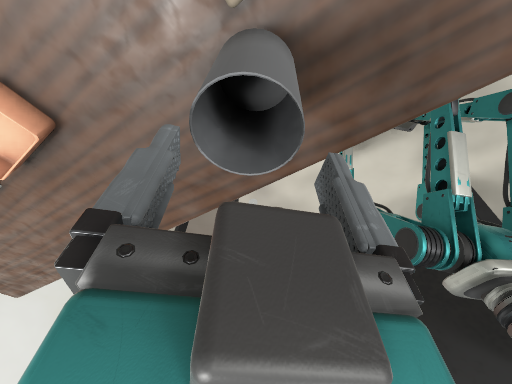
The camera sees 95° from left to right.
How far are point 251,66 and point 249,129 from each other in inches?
3.81

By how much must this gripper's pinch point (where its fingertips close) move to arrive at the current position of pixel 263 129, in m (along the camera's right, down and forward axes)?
(0.009, -0.040, 0.079)

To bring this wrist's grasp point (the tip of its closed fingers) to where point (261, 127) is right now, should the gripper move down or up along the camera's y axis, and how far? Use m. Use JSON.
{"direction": "up", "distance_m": 0.043}

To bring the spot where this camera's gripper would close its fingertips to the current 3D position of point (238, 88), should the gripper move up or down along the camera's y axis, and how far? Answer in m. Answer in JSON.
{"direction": "up", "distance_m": 0.087}

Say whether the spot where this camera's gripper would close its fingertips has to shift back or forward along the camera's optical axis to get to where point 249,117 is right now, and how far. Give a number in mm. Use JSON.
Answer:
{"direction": "forward", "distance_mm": 98}

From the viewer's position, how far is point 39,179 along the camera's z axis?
0.370 meters

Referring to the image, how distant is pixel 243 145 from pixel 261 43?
8.2cm

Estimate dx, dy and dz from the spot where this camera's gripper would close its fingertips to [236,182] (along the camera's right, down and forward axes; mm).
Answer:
(-27, 9, 195)

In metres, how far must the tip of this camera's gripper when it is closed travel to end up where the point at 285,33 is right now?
0.137

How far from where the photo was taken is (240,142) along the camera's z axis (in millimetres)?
219

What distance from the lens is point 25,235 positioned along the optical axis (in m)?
0.496

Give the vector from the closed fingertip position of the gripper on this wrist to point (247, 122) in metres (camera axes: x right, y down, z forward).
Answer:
(-0.007, -0.050, 0.090)

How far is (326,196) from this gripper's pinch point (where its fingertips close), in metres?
0.054

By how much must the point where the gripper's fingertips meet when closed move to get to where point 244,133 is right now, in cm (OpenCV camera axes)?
(-0.9, -3.5, 7.5)

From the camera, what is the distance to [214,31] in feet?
0.706

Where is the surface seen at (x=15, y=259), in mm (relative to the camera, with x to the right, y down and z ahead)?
(-596, 167, 582)

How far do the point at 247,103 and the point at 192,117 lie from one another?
4.57 inches

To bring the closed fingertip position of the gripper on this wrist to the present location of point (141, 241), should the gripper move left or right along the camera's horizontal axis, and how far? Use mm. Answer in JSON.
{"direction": "left", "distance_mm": 31}

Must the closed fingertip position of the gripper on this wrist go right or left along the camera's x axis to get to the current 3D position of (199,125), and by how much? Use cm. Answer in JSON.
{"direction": "left", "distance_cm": 4.1}

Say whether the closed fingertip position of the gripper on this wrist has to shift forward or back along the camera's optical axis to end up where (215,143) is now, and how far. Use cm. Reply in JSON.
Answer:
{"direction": "forward", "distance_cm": 4.1}
